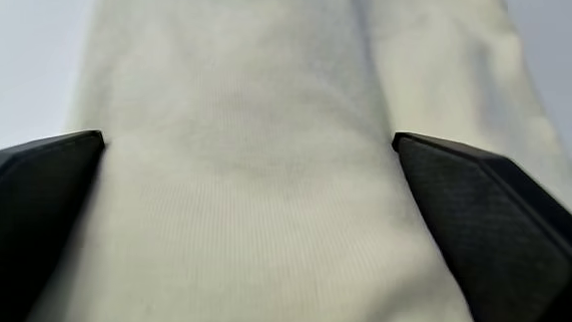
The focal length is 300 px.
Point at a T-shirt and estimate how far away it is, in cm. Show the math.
Position in the image: (241, 64)
Edges: (78, 121), (549, 121)
Span in pixels = 549 - 78 = 471 px
Actual span: about 17.6 cm
Depth = focal length * actual span / span in pixels = 300 * 17.6 / 471 = 11.2 cm
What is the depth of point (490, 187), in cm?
6.1
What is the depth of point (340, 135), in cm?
9.1
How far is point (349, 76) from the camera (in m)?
0.11
